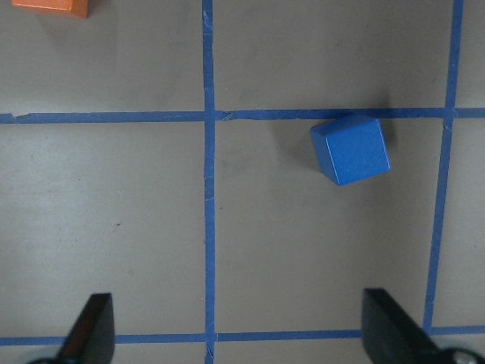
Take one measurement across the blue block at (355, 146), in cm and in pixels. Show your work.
Physical size: about 6.2 cm
Opposite edges: (317, 158), (382, 139)
Size in pixels = sqrt((382 - 317)^2 + (158 - 139)^2) = 68 px
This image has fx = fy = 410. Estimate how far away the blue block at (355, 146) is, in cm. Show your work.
Depth = focal length * physical size / size in pixels = 410 * 6.2 / 68 = 37.4 cm
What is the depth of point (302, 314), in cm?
43.8
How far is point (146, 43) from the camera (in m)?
0.385
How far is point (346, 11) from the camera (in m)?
0.384
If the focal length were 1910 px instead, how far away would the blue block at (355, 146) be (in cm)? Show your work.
Depth = focal length * physical size / size in pixels = 1910 * 6.2 / 68 = 174.1 cm
